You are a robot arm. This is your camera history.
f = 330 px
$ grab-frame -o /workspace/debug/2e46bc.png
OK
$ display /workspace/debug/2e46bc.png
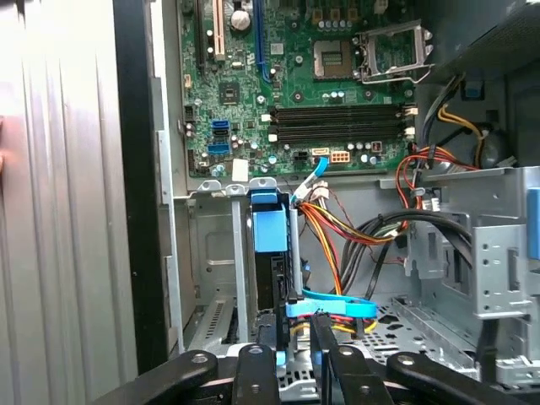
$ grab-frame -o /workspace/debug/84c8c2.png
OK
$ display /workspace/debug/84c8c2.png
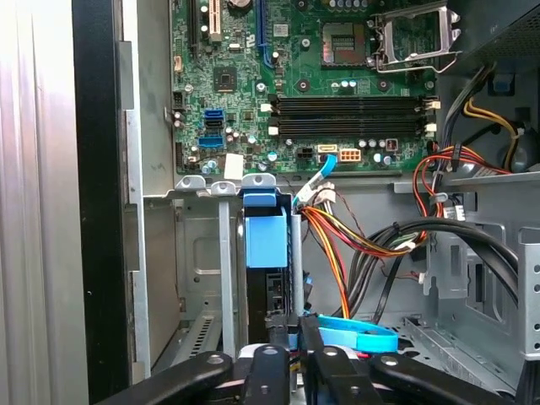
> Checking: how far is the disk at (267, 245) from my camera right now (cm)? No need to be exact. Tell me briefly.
17 cm from the camera.
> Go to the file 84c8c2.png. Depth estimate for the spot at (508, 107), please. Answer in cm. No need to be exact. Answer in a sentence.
The camera is 33 cm from the spot at (508, 107).
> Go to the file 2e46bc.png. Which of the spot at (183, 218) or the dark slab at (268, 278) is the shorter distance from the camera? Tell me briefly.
The dark slab at (268, 278).
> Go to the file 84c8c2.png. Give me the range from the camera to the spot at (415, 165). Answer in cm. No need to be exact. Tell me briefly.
Roughly 31 cm.
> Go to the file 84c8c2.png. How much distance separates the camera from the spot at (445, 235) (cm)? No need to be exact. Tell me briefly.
Estimated at 27 cm.
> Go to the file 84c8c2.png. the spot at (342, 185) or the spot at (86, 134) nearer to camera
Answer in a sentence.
That's the spot at (86, 134).
